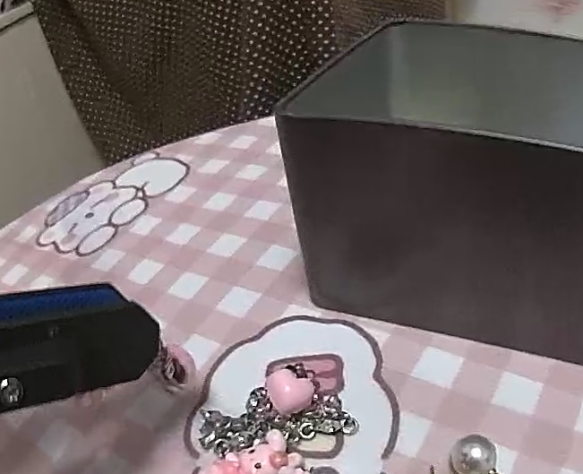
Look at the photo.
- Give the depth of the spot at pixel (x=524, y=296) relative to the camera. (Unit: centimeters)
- Around 13.9 centimeters
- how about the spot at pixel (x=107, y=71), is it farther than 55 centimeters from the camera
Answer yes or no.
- Yes
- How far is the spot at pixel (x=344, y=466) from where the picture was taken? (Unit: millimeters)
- Around 133 millimeters
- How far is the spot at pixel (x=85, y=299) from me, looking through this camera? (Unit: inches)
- Around 5.1 inches
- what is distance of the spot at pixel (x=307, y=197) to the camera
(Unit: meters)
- Around 0.156 meters
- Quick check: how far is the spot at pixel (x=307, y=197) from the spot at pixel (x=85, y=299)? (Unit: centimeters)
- Around 6.6 centimeters
